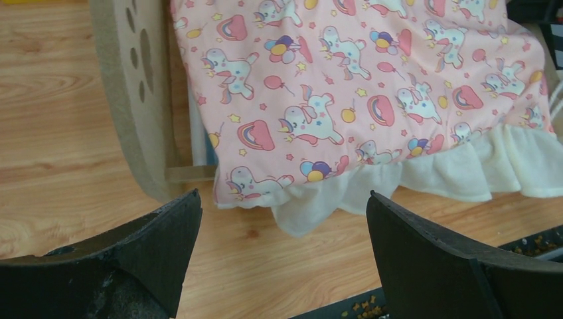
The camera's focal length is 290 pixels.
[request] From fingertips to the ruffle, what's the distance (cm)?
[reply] 31.2 centimeters away.
